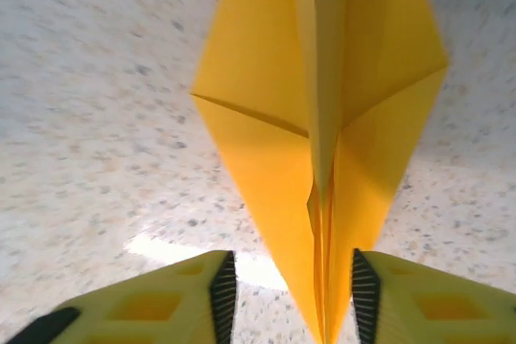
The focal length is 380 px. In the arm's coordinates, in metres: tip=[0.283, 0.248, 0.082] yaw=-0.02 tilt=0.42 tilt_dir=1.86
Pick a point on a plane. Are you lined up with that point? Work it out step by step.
Plane: pixel (316, 88)
Spot straight below the gripper: (315, 199)
Error right in the image: about 0.003 m
Error up in the image: about 0.047 m
Image right, in the arm's axes = (cos(yaw), sin(yaw)) = (cos(-0.02), sin(-0.02)) = (1.000, -0.020)
Image up, in the arm's axes = (-sin(yaw), cos(yaw)) = (0.020, 1.000)
Move = error right * image right + error up * image up = 0.003 * (1.000, -0.020) + 0.047 * (0.020, 1.000) = (0.004, 0.047) m
Goal = tip + move = (0.283, 0.248) + (0.004, 0.047) = (0.287, 0.295) m
Distance to move = sqrt(0.004^2 + 0.047^2) = 0.047 m
Lined up (within 0.02 m)? 0.047 >= 0.02, so no
